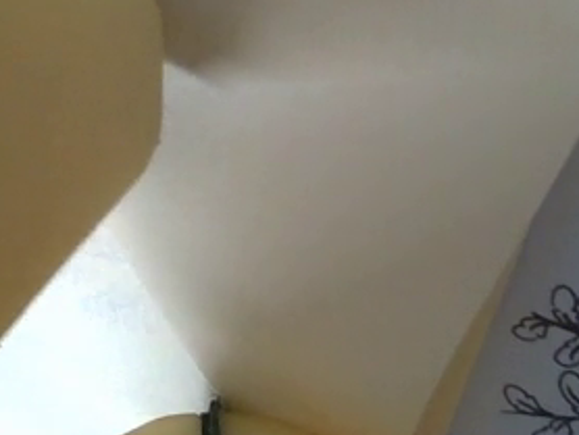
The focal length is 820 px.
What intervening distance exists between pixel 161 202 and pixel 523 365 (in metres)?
0.04

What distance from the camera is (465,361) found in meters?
0.08

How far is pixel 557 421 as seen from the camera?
0.250 feet

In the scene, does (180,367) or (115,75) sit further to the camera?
(180,367)

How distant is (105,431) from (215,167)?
4.4 cm

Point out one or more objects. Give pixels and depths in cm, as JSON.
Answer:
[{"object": "sheet", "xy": [405, 65], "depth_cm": 6.8}]

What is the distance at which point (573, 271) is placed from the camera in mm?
70

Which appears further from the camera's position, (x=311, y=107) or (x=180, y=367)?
(x=180, y=367)

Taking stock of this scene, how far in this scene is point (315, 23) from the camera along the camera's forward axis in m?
0.07

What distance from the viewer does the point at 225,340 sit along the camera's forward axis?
8.9 cm

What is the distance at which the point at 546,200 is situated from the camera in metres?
0.07

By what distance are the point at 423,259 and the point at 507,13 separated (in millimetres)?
23

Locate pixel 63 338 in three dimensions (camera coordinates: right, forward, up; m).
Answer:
(-0.029, 0.103, -0.015)

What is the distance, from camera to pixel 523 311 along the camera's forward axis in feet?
0.24

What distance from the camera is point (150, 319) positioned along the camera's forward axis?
0.09m

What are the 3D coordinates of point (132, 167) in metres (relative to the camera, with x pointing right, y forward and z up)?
(-0.013, 0.066, 0.004)
